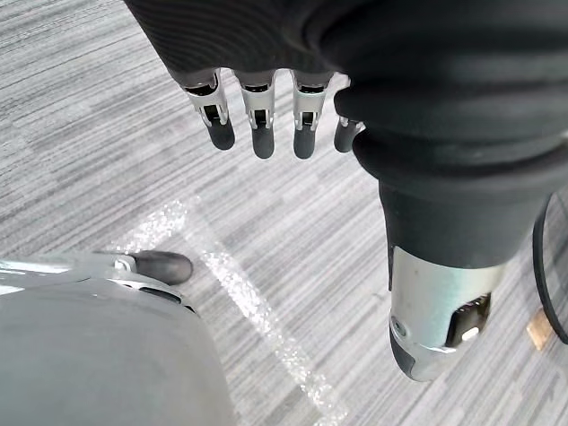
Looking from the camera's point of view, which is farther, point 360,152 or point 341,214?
point 341,214

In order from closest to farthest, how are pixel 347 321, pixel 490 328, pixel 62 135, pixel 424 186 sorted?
1. pixel 424 186
2. pixel 62 135
3. pixel 347 321
4. pixel 490 328

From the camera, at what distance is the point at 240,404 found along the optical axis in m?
0.52

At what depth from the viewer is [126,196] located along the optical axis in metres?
0.51

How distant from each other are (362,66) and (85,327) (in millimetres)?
237

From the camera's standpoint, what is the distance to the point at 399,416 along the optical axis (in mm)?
634

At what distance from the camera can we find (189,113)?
0.56 meters

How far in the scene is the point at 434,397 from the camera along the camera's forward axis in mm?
680

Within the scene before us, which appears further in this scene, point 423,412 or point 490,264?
point 423,412

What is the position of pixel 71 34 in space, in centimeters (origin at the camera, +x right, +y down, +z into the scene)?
(-39.2, -32.9, 51.8)

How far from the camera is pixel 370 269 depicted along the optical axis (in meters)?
0.65

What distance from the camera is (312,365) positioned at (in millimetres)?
579

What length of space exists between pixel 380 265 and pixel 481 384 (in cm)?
51.2

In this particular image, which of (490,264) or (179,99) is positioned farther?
(179,99)

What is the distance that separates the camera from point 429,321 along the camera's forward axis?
0.09 m

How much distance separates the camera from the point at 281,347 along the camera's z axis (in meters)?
0.56

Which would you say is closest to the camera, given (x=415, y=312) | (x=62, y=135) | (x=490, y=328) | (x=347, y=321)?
(x=415, y=312)

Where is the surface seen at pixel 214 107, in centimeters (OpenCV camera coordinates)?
(-3.7, -5.6, 14.7)

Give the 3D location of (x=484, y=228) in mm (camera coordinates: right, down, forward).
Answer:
(47, 4, 63)

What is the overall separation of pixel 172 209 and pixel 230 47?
0.49 metres

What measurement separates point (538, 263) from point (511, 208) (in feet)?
3.95

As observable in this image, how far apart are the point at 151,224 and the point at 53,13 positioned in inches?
16.79

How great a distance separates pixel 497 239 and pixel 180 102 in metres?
0.60
